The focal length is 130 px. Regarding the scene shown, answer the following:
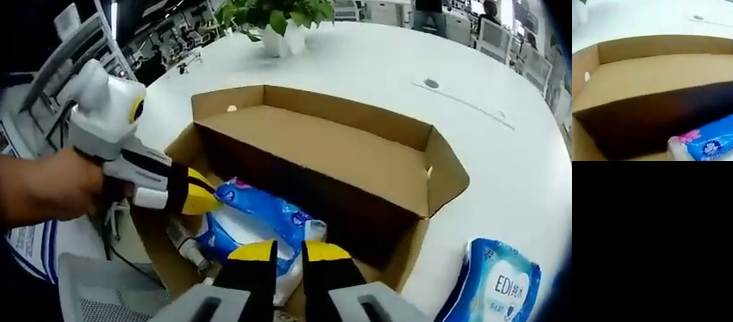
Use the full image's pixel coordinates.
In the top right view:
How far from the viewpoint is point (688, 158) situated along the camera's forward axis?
0.328ft

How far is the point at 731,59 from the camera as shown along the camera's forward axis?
0.204 metres

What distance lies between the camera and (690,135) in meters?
0.118

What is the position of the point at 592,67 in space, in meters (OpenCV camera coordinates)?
(-0.092, -0.023, 0.183)

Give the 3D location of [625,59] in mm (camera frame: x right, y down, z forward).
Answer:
(-50, -39, 234)

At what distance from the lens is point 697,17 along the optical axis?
1.422ft

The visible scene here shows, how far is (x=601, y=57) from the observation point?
22.3cm

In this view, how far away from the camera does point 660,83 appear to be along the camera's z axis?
11.4cm

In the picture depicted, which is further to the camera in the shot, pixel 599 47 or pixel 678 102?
pixel 599 47

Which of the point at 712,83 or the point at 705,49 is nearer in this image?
the point at 712,83

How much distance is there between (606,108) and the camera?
9.7cm

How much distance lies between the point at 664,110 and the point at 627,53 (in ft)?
0.493

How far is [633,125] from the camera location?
0.118m

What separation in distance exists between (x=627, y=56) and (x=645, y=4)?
0.417 m

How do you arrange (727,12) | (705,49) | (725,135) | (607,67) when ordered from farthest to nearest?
1. (727,12)
2. (705,49)
3. (607,67)
4. (725,135)

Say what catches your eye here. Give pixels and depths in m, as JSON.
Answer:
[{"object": "open box", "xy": [666, 80], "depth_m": 0.120}, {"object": "blue tissue pack", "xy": [731, 148], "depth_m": 0.096}]

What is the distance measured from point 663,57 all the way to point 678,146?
0.148 m

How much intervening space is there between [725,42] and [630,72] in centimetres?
22.4
